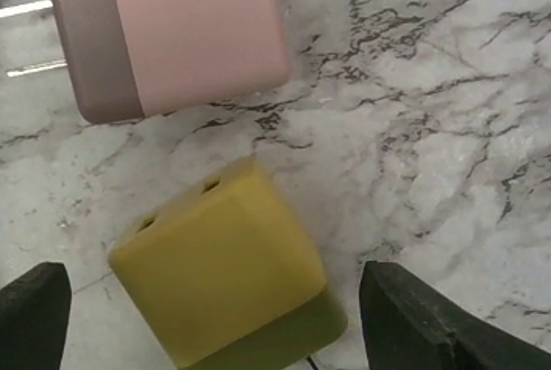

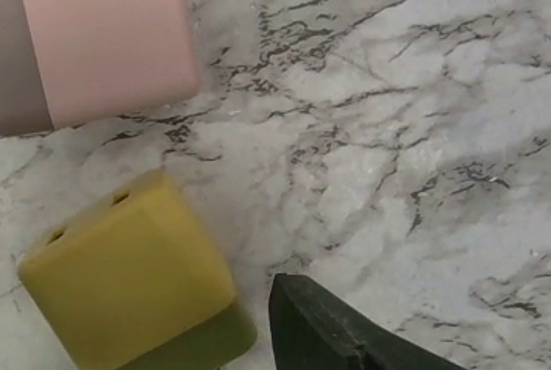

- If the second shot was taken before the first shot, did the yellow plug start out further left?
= yes
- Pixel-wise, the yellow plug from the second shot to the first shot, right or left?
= right
